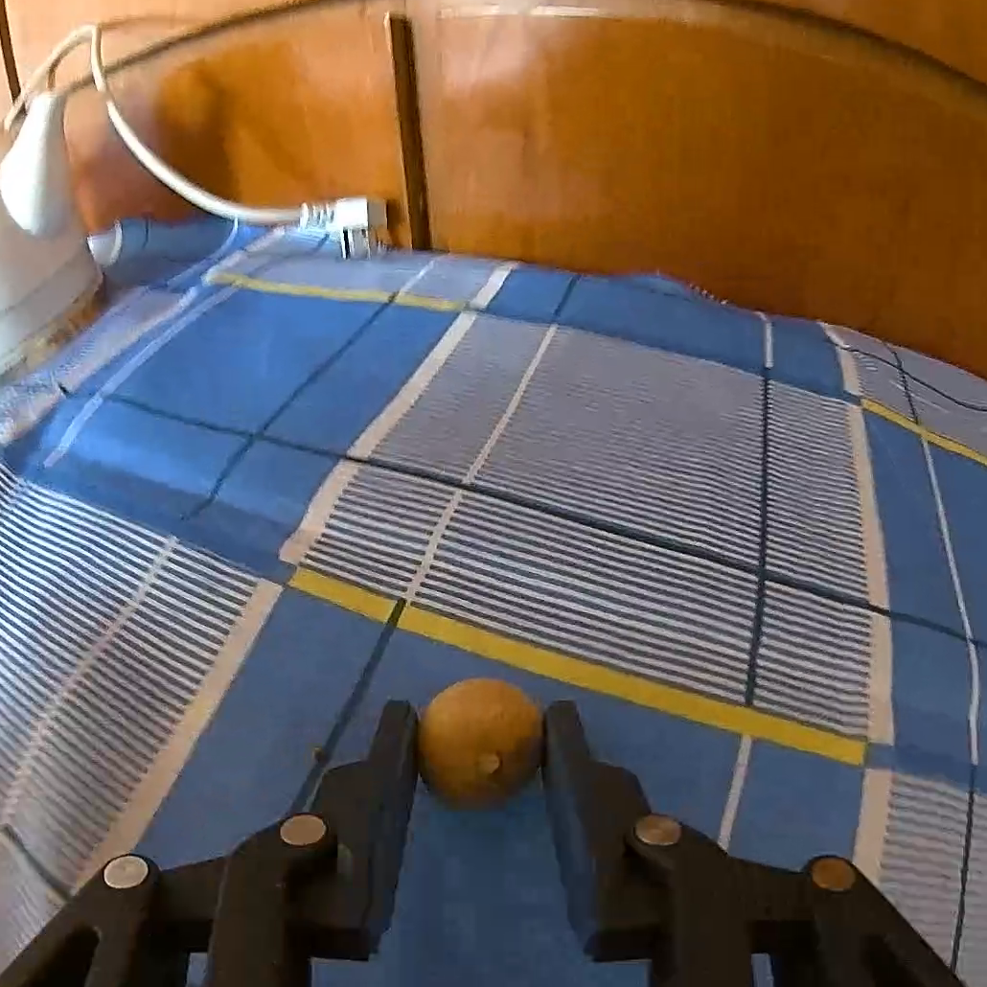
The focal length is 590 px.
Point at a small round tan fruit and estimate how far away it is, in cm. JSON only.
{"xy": [482, 741], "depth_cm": 10.6}
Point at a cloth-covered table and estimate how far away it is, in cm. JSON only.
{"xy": [587, 487], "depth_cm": 18.0}
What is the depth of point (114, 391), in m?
0.218
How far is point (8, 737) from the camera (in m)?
0.125
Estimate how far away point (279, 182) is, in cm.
30.8
